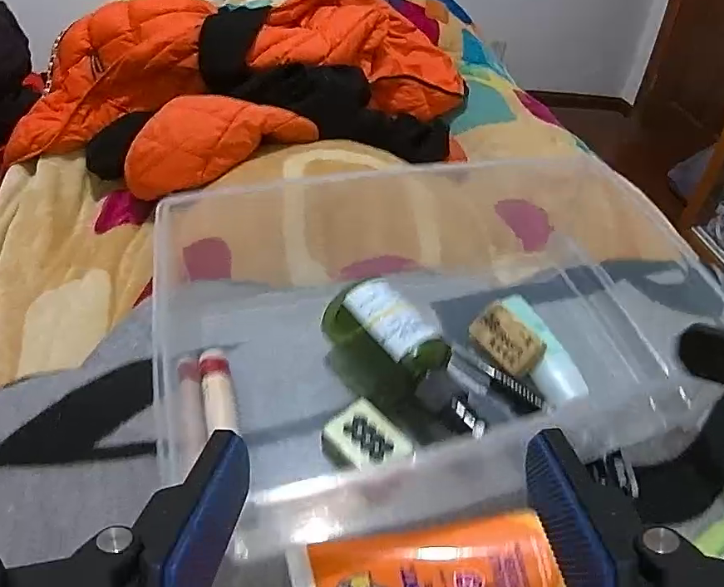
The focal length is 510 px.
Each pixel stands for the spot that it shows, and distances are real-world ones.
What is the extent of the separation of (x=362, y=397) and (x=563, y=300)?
0.486ft

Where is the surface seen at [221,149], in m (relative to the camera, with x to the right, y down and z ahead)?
(-0.140, -0.143, 0.480)

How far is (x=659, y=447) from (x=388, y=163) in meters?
0.396

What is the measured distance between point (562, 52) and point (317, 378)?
2.324 meters

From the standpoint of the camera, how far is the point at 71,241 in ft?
1.731

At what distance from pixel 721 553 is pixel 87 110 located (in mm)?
776

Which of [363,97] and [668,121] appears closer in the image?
[363,97]

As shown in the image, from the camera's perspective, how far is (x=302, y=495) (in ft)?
0.461

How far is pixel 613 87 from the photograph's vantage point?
7.445ft

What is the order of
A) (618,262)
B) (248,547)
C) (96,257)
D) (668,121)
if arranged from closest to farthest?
1. (248,547)
2. (618,262)
3. (96,257)
4. (668,121)

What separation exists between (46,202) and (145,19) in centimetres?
29.2

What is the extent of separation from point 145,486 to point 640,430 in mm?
236

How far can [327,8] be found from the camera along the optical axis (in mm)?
723

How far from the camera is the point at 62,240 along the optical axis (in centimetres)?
53.0

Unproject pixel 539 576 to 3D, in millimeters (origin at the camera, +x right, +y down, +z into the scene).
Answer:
(64, 105, 159)

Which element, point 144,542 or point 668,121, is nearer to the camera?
point 144,542

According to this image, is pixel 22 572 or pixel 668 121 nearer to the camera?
pixel 22 572

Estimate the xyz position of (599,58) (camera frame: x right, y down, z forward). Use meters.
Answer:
(1.140, -1.159, 2.104)

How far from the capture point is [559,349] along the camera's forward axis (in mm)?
255

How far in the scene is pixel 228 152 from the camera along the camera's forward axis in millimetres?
484

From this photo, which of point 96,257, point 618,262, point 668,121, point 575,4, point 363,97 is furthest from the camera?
point 668,121

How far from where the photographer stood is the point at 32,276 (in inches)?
19.03

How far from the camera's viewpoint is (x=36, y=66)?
4.443 feet
